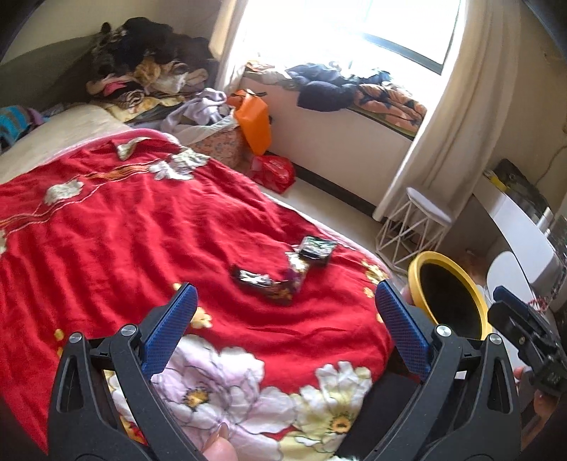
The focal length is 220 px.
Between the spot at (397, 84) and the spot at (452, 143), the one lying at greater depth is the spot at (397, 84).
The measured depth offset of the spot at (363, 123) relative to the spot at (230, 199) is 889 mm.
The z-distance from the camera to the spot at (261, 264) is 294 mm.
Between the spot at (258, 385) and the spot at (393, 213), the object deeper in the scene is the spot at (393, 213).
